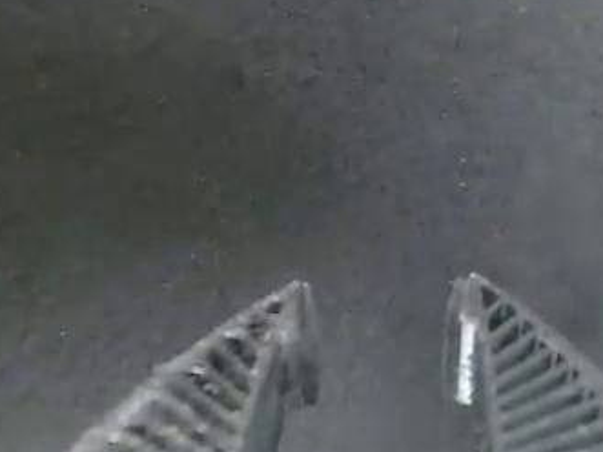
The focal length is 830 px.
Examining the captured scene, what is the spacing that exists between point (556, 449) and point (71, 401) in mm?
117

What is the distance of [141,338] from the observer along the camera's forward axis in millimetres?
185

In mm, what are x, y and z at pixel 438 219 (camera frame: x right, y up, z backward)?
(33, 1, -196)

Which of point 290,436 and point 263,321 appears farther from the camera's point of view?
point 290,436

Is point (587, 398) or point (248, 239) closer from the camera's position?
point (587, 398)

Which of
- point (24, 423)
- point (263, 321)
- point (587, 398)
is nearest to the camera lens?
point (587, 398)

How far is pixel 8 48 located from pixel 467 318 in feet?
0.44

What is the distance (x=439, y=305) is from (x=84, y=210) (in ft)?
0.27

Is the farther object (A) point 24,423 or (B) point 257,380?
(A) point 24,423

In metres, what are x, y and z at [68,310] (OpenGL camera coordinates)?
(-0.050, -0.018, -0.186)

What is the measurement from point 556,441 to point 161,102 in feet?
0.44

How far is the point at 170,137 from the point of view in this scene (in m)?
0.20

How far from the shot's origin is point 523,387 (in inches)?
4.14

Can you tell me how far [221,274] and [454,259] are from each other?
54mm

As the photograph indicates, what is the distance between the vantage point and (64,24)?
203 mm

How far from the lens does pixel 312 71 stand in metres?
0.20

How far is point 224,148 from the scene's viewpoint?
0.647 feet

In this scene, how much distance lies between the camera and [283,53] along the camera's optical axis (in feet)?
0.67

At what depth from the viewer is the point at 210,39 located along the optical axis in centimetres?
20.4

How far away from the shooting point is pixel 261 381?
11.0cm

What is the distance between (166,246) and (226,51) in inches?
1.98

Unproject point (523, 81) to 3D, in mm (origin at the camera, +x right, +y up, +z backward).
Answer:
(57, 37, -206)

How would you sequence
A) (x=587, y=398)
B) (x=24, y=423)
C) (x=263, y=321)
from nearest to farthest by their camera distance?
(x=587, y=398), (x=263, y=321), (x=24, y=423)
